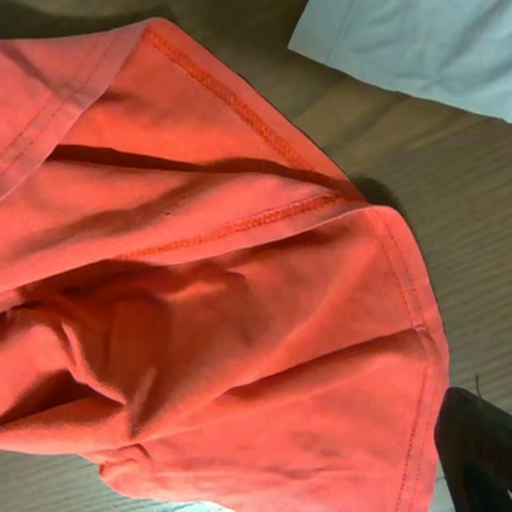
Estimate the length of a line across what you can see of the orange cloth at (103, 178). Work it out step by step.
Real size ≈ 19.0 cm
Edge pixels: (83, 454), (114, 29)
Size in pixels = √((114 − 83)² + (454 − 29)²) = 426 px
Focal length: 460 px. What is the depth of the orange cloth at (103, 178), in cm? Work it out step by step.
Depth = focal length × real size ÷ size in pixels = 460 × 19.0 ÷ 426 = 20.5 cm
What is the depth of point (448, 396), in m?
0.093
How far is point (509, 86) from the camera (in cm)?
19.8
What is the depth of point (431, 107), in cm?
21.0
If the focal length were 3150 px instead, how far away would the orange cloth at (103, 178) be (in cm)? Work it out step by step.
Depth = focal length × real size ÷ size in pixels = 3150 × 19.0 ÷ 426 = 140.5 cm
